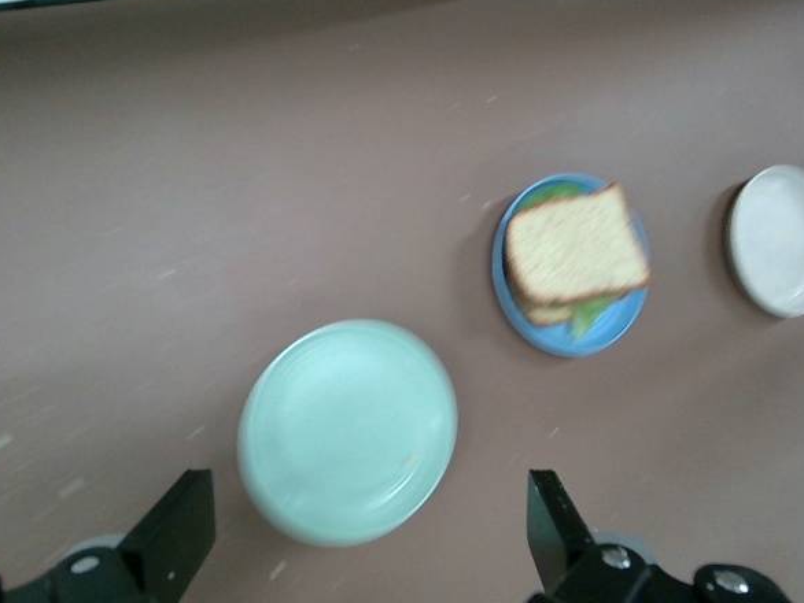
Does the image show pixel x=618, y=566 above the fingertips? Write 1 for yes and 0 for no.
0

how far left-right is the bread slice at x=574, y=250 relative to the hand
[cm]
18.6 to the right

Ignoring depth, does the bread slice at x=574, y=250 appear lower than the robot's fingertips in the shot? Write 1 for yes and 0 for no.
0

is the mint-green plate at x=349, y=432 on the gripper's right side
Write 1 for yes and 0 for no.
0

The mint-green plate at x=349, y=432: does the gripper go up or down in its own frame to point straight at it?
down

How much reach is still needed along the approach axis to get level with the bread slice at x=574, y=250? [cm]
40.3

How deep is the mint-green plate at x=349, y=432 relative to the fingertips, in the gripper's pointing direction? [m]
0.337

